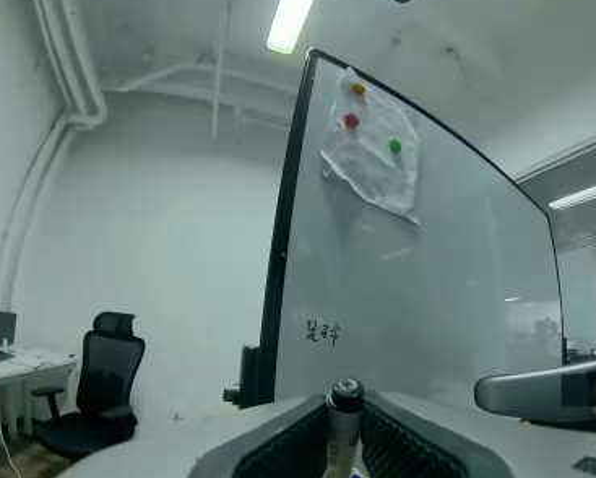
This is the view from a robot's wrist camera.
[INFO] camera-to-point at (207, 325) distance: 191cm
[INFO] the point at (218, 152) camera distance: 246cm
[INFO] closest to lens, the point at (301, 277) or the whiteboard marker at (336, 460): the whiteboard marker at (336, 460)
[INFO] shallower of the point at (294, 371) and the point at (526, 129): the point at (294, 371)
[INFO] depth of the point at (231, 286): 208cm
[INFO] the point at (259, 306) depth (from camera): 210cm
[INFO] real distance the point at (218, 152) to the whiteboard marker at (336, 460): 270cm
